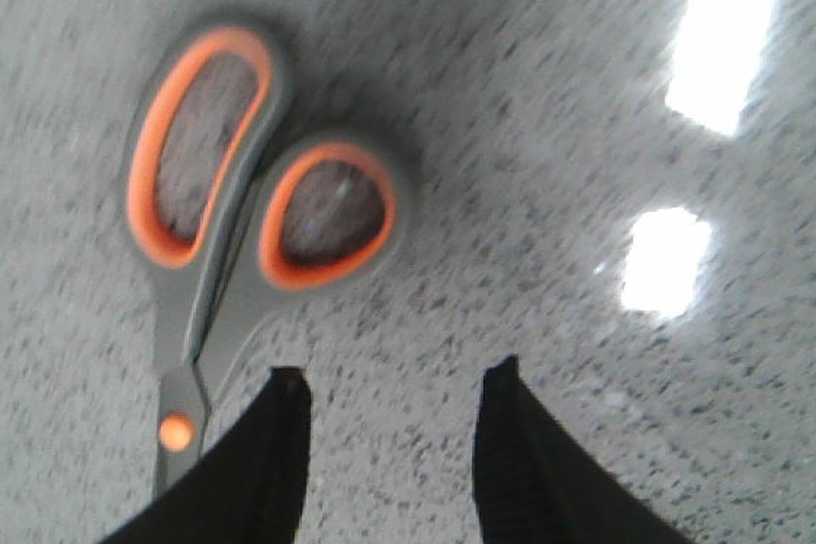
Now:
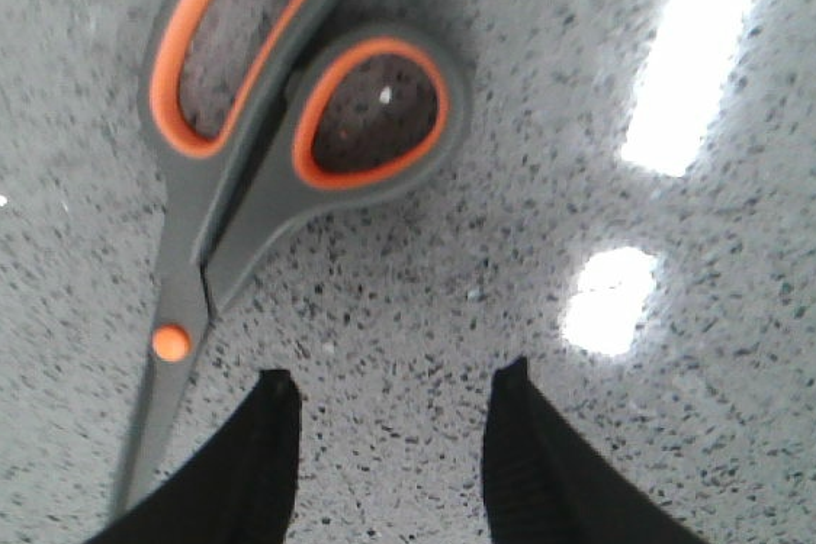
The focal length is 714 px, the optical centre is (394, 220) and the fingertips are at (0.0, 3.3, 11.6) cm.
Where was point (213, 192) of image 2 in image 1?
[194, 295]
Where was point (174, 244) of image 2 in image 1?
[166, 344]
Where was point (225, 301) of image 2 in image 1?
[218, 392]
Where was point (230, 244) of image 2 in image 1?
[215, 341]
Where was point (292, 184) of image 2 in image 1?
[262, 287]
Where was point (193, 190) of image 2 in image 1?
[176, 295]
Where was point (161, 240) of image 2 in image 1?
[156, 338]
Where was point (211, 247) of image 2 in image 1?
[199, 343]
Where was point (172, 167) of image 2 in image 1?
[156, 273]
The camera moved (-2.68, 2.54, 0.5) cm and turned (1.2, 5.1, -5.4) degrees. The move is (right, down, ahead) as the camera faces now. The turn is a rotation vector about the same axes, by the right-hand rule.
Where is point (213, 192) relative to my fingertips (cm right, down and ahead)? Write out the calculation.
Match in image 1: (194, 295)
Lens distortion: small
Corrected for the turn = (194, 295) rotated by (-1.2, -5.1, 5.4) degrees = (116, 290)
Disparity in y = 290 - 192 = 98 px
Pixels from centre = 290 - 220 = 70 px
Depth = (focal length * move down - pixels from centre * move ahead) / disparity = (714 * 2.54 - 70 * 0.5) / 98 = (1813.56 - 35) / 98 = 1778.56 / 98 = 18.1 cm
Right of the camera = (x - centre x) * depth / focal length = (213 - 394) * 18.1 / 714 = -4.6 cm
Down from the camera = (y - centre y) * depth / focal length = (192 - 220) * 18.1 / 714 = -0.7 cm
Offset = (right, down, depth) - fingertips = (-4.6, -0.7, 18.1) - (0.0, 3.3, 11.6) = (-4.6, -4.0, 6.5) cm
If I closed now, would that point be between the fingertips? no
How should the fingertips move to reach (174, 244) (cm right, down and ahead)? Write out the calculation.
Match in image 1: (166, 344)
Lens distortion: small
Corrected for the turn = (166, 344) rotated by (-1.2, -5.1, 5.4) degrees = (81, 338)
Disparity in y = 338 - 244 = 94 px
Pixels from centre = 338 - 220 = 118 px
Depth = (focal length * move down - pixels from centre * move ahead) / disparity = (714 * 2.54 - 118 * 0.5) / 94 = (1813.56 - 59) / 94 = 1754.56 / 94 = 18.7 cm
Right of the camera = (x - centre x) * depth / focal length = (174 - 394) * 18.7 / 714 = -5.8 cm
Down from the camera = (y - centre y) * depth / focal length = (244 - 220) * 18.7 / 714 = 0.6 cm
Offset = (right, down, depth) - fingertips = (-5.8, 0.6, 18.7) - (0.0, 3.3, 11.6) = (-5.8, -2.7, 7.1) cm
If I closed now, would that point be between the fingertips? no
